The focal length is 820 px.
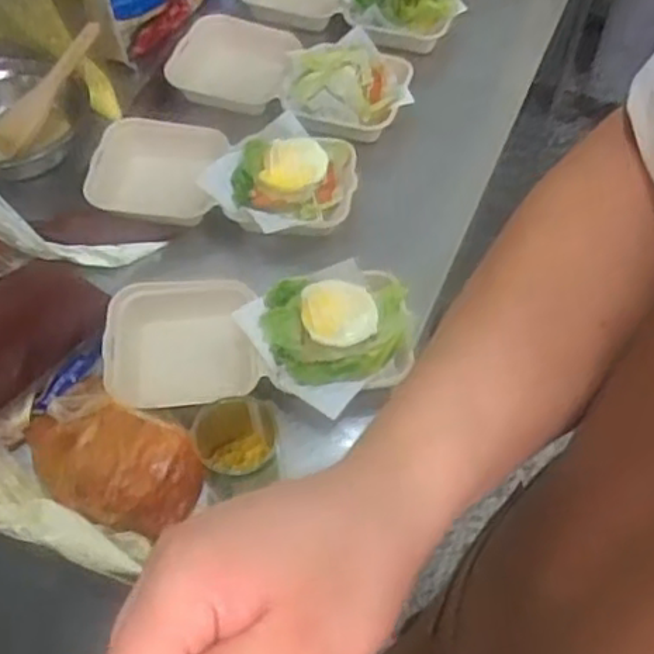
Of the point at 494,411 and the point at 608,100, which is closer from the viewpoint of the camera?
the point at 494,411

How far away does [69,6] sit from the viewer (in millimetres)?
1341

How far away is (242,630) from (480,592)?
173mm

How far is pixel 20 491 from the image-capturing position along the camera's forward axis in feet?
2.373

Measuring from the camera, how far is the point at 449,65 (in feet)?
3.709

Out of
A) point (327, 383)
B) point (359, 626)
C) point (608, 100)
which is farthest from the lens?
point (608, 100)

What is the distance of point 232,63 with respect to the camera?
42.47 inches

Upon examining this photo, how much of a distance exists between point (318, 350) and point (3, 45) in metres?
0.719

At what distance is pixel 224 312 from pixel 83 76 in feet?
1.356

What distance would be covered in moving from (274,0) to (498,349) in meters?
0.963

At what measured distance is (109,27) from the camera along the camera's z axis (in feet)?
3.568

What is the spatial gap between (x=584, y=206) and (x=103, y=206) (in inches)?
25.20

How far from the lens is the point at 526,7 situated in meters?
1.227

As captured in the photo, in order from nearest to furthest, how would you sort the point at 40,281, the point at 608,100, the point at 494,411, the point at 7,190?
1. the point at 494,411
2. the point at 40,281
3. the point at 7,190
4. the point at 608,100

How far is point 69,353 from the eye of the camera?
0.854 m

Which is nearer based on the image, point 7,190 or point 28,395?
point 28,395

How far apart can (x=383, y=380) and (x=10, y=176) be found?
54.7 cm

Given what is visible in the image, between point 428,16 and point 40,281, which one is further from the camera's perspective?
point 428,16

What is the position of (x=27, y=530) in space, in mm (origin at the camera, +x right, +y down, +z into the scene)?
(-259, 176, 702)

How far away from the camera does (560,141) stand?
7.310 ft

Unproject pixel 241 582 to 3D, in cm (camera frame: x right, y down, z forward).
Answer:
(-2.8, 8.5, 26.8)

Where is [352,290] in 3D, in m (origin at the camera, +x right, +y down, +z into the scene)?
(0.026, -0.037, 0.832)

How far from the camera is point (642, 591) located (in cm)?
27.5
